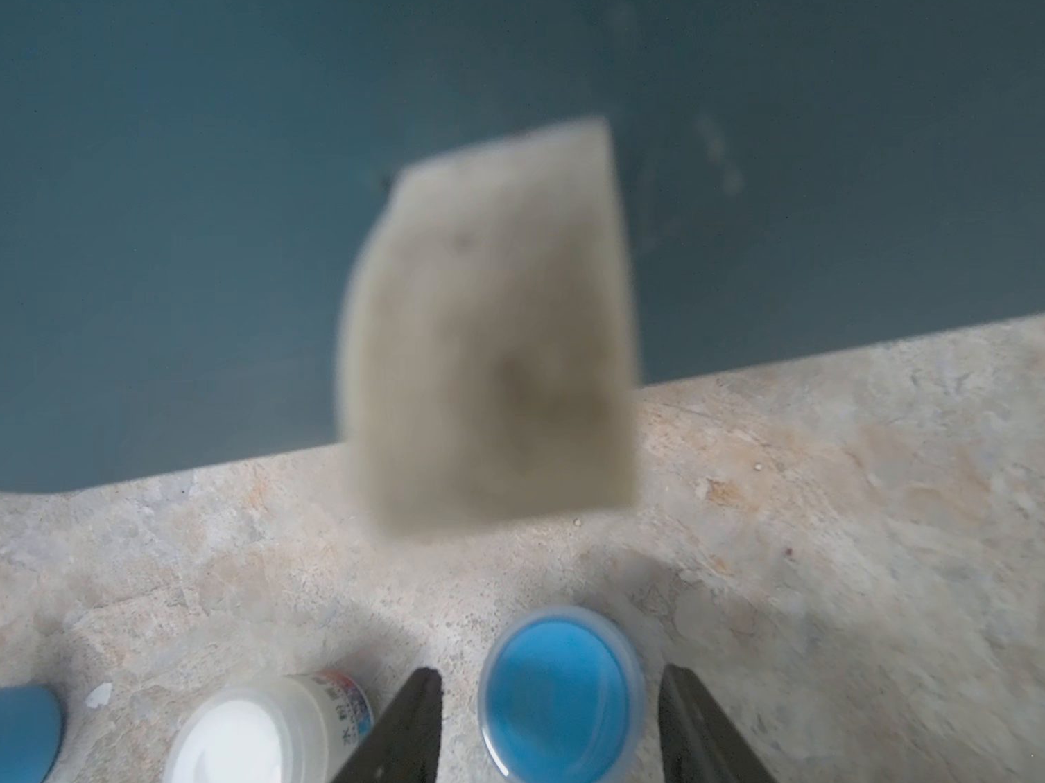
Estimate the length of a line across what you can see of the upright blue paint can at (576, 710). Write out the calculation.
True size ≈ 3.3 cm
Edge pixels: (479, 673), (640, 735)
Size in the image = √((640 - 479)² + (735 - 673)²) = 173 px
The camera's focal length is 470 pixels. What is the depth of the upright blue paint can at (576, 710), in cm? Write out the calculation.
Distance = focal length · true size / size in the image = 470 · 3.3 / 173 = 9.0 cm
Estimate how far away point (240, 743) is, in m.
0.102
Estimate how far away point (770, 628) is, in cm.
11.7
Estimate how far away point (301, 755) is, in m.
0.103
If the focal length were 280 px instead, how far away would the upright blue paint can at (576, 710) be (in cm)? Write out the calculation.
Distance = focal length · true size / size in the image = 280 · 3.3 / 173 = 5.3 cm
